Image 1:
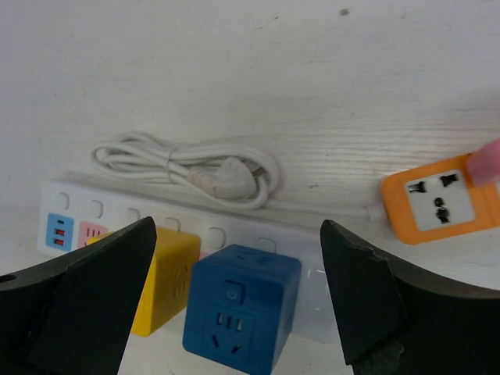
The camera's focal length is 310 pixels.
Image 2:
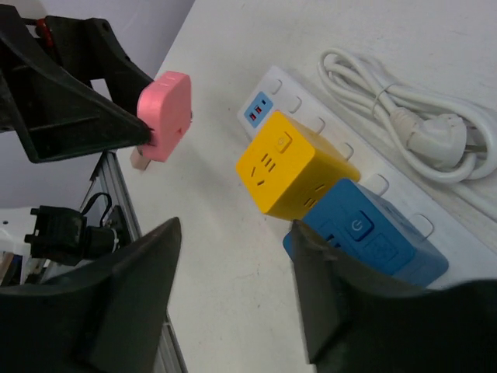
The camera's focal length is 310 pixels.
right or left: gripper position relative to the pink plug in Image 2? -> Right.
